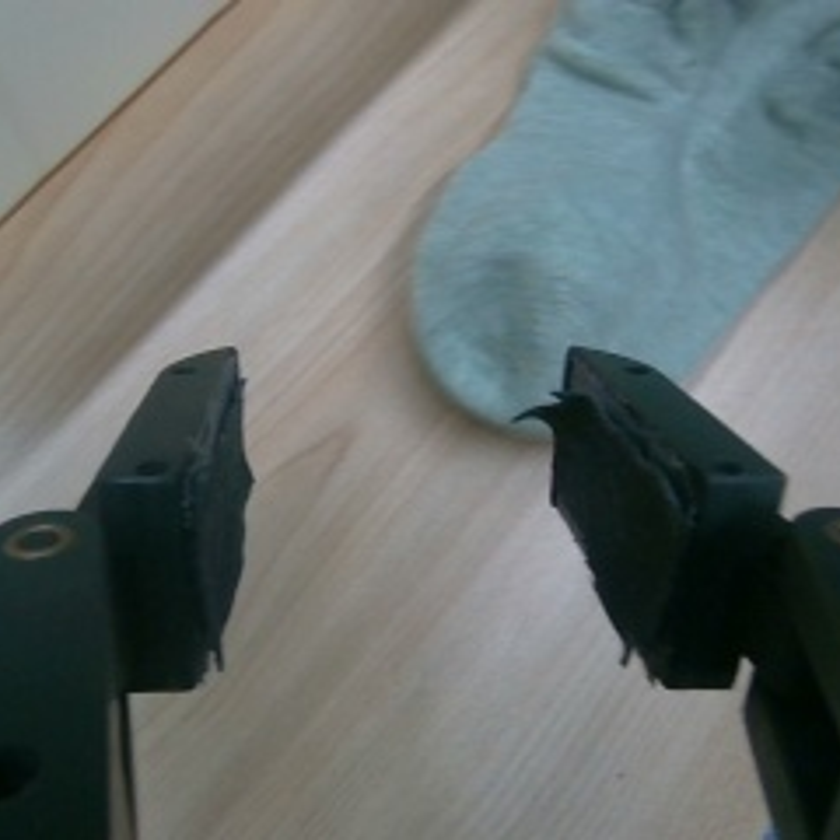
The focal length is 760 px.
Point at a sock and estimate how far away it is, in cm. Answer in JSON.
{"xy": [663, 169], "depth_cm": 16.9}
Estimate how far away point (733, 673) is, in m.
0.082
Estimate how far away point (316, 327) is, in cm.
17.4
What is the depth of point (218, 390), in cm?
9.9
